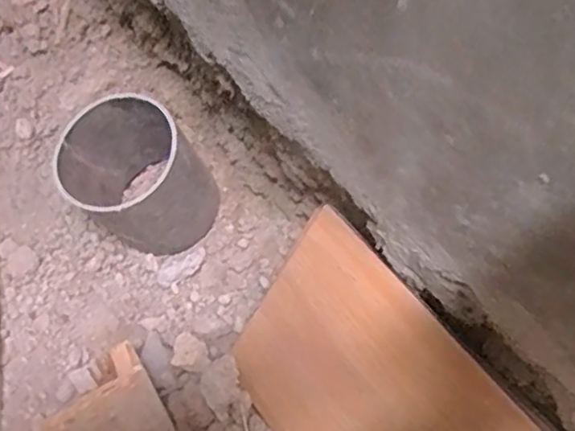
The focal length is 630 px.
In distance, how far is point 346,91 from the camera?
14.08 inches

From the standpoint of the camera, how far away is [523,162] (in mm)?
269

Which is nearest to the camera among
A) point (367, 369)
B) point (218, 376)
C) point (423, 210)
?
point (423, 210)

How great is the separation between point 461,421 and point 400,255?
0.121m

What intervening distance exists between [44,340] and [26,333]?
0.023 meters

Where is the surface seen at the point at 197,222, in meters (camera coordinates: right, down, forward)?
(-0.090, 0.007, 0.629)

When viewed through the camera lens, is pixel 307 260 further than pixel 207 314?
No

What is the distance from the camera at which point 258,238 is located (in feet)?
2.075

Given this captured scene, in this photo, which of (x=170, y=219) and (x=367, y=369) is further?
(x=170, y=219)

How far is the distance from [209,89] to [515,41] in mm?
441

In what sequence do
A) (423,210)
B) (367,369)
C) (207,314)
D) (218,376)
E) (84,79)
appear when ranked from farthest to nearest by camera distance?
(84,79) > (207,314) > (218,376) > (367,369) > (423,210)

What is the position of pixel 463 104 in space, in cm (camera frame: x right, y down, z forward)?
(7.9, -5.0, 27.9)

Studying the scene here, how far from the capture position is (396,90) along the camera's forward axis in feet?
1.036

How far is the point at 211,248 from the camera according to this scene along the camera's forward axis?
2.105ft

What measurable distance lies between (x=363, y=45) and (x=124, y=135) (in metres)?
0.367

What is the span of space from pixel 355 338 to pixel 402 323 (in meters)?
0.044

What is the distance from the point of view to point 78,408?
1.676 feet

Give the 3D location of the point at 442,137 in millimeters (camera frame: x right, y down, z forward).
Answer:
(77, -38, 308)

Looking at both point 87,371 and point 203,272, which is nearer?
point 87,371

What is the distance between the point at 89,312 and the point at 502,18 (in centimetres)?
51.1

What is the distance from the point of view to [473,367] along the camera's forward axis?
1.385 ft

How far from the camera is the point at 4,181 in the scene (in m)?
0.693

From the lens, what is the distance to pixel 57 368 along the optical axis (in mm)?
594
